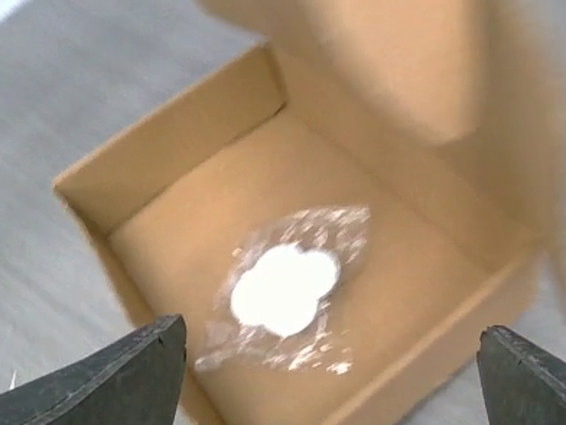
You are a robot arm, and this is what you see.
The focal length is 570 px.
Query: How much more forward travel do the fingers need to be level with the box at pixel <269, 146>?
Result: 273 millimetres
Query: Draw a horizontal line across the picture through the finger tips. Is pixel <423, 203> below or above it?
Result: above
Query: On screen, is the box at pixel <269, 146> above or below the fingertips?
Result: above
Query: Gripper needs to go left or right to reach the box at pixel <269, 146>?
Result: left
